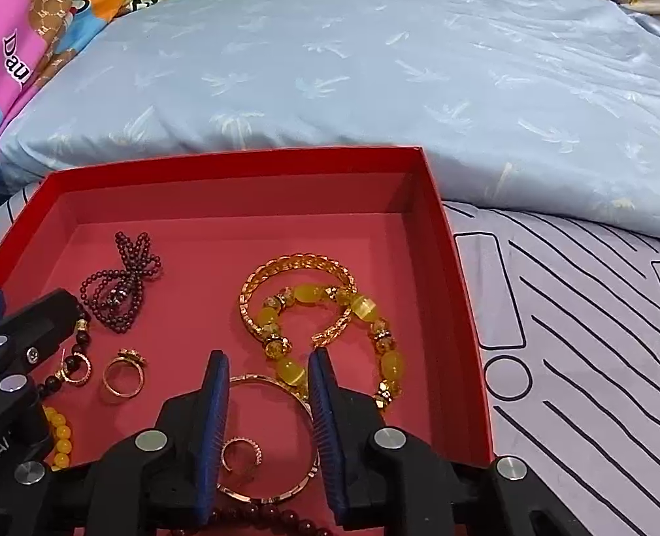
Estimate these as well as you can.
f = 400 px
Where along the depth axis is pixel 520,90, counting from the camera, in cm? 29.7 centimeters
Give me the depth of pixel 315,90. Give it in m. 0.288 meters
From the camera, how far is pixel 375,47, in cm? 34.9 centimeters
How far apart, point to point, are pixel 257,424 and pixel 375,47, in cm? 34.5 centimeters
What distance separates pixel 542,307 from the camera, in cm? 19.8 centimeters
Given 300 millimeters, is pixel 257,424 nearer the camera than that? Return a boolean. true
